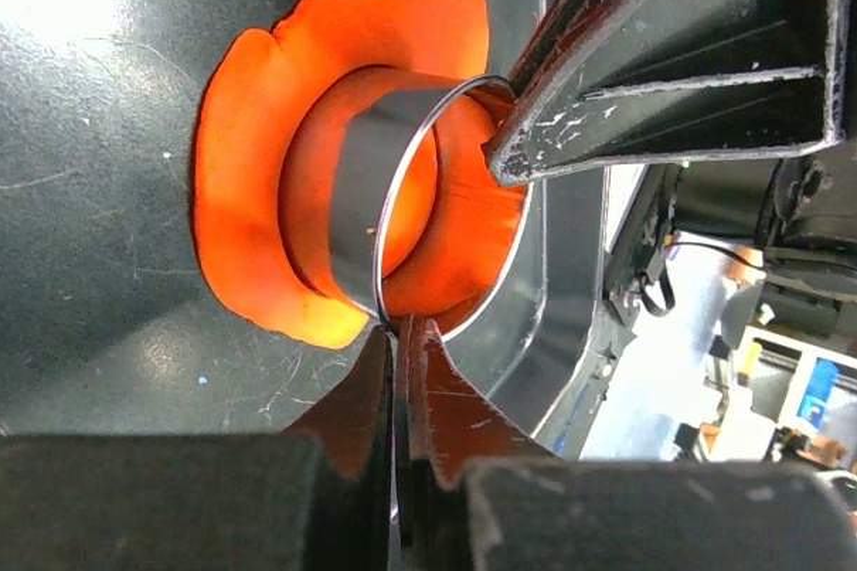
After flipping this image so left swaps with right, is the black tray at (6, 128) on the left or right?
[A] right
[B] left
[A] right
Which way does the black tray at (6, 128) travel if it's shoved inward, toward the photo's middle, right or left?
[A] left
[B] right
[B] right
